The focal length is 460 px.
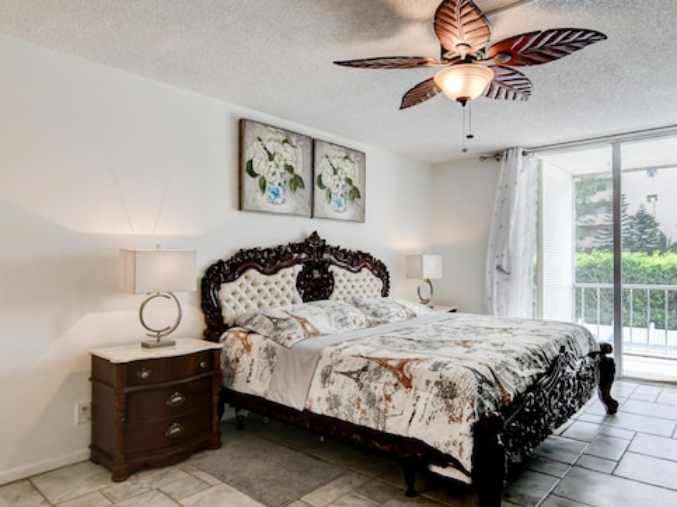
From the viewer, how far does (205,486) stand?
2761 millimetres

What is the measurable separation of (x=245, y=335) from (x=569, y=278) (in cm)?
424

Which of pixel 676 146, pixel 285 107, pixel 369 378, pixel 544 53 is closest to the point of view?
pixel 544 53

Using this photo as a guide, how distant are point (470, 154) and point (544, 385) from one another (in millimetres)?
3736

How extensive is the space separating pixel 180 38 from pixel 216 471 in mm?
2680

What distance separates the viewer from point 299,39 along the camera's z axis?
9.32ft

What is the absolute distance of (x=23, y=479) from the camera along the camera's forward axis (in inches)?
115

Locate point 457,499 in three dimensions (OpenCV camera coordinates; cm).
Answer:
(66, 135, 248)

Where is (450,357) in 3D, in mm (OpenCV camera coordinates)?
(645, 596, 2583)

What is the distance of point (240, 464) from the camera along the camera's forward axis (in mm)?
3045

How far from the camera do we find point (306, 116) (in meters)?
4.32

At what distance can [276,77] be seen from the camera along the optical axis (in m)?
3.43

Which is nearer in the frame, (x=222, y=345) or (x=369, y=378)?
(x=369, y=378)

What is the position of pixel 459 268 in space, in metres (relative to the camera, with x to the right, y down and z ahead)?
(1.61, 0.19, 6.00)

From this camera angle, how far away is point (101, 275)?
3.30 meters

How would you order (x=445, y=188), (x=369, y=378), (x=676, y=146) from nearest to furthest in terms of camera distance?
(x=369, y=378)
(x=676, y=146)
(x=445, y=188)

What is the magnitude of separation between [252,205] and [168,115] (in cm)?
97

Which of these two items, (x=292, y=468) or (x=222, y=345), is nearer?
(x=292, y=468)

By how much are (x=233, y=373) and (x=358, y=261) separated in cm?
202

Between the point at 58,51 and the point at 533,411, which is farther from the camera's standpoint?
the point at 58,51

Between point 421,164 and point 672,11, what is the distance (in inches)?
152

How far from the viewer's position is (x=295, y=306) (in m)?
3.88

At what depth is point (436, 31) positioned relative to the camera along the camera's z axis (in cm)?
226
